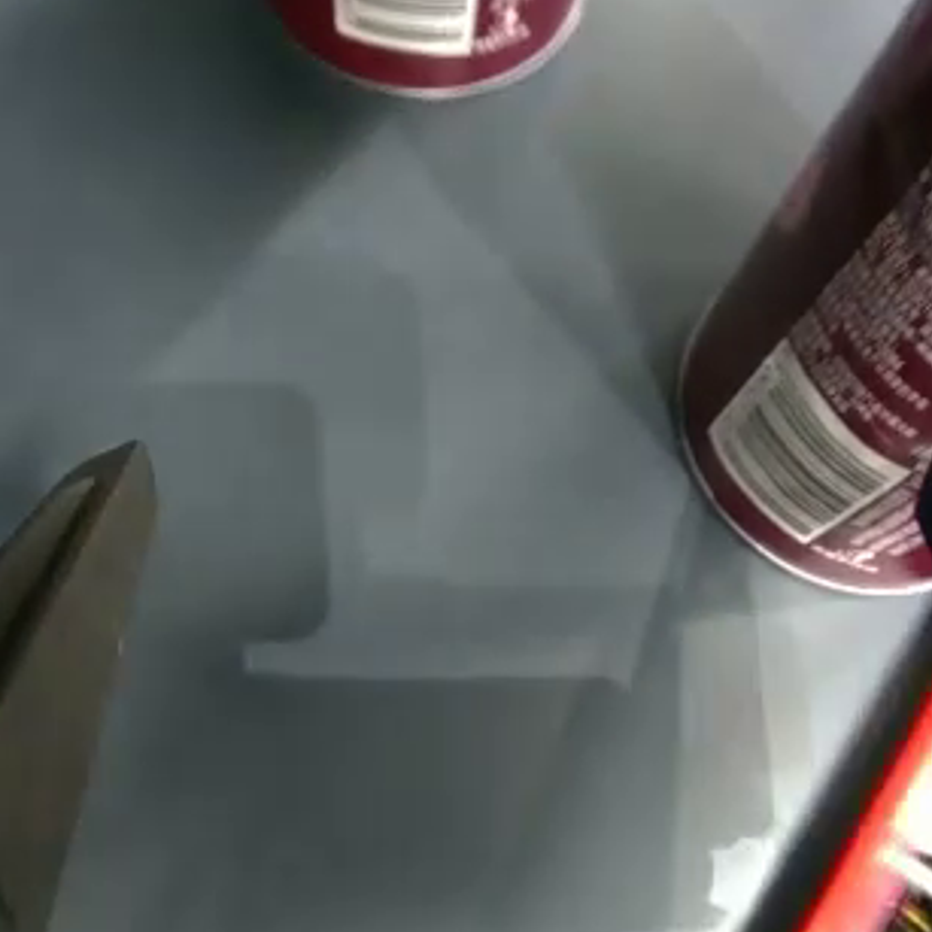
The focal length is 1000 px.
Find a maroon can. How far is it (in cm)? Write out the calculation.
Pixel: (432, 28)
Opposite edges: (292, 31), (572, 31)
Size in the image = 572 - 292 = 280 px
True size ≈ 5.6 cm
Depth = focal length · true size / size in the image = 1000 · 5.6 / 280 = 20.0 cm
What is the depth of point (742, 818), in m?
0.17
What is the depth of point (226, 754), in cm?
16.2
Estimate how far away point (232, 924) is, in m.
0.15
